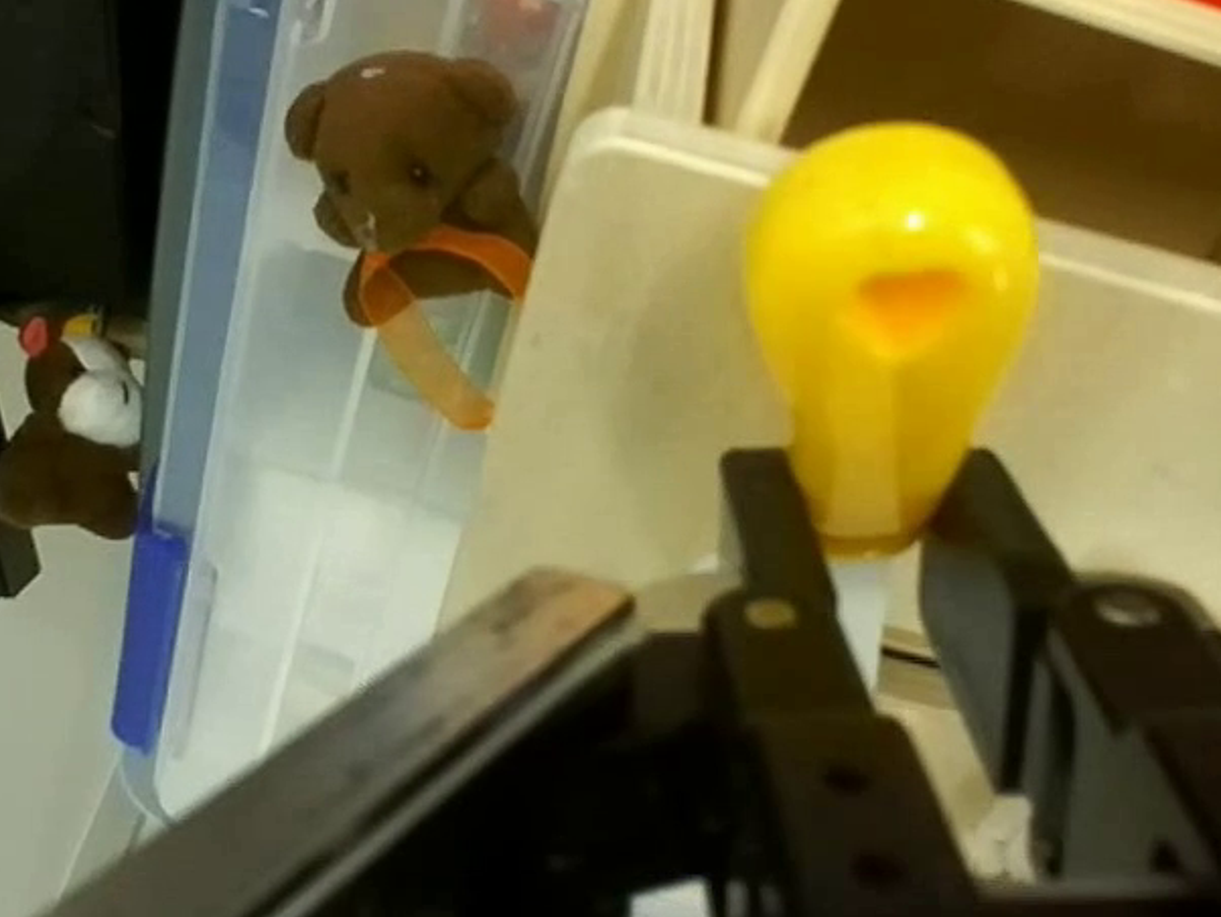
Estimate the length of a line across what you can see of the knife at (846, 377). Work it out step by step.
Real size ~ 2.5 cm
Edge pixels: (754, 337), (975, 434)
Size in pixels = sqrt((975 - 754)**2 + (434 - 337)**2) = 241 px
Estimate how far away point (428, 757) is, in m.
0.104
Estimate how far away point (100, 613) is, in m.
1.146
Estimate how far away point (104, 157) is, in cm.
41.8
